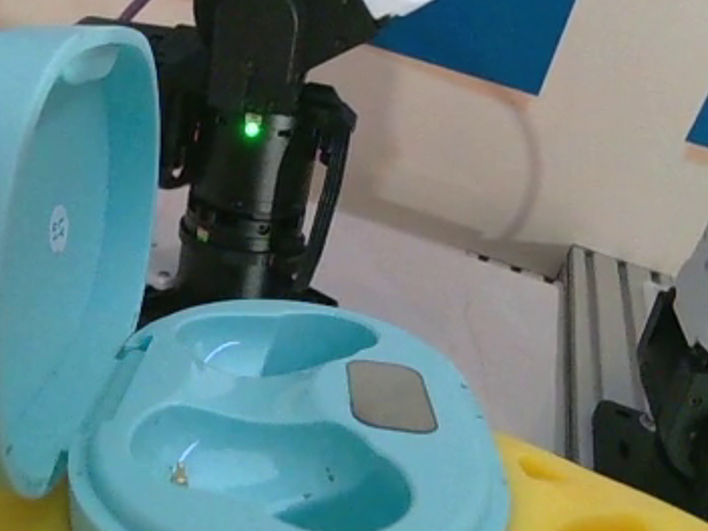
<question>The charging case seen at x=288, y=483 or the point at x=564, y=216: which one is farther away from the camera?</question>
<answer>The point at x=564, y=216.</answer>
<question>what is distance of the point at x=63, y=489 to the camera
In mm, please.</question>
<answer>Roughly 79 millimeters.</answer>
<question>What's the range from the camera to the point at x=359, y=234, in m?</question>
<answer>Roughly 0.672 meters.</answer>
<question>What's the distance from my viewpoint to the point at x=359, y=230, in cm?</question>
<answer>Roughly 67.8 centimeters.</answer>
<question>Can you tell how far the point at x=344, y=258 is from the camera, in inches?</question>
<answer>Roughly 25.2 inches.</answer>
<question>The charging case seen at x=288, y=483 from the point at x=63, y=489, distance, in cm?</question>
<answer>Roughly 2.3 centimeters.</answer>
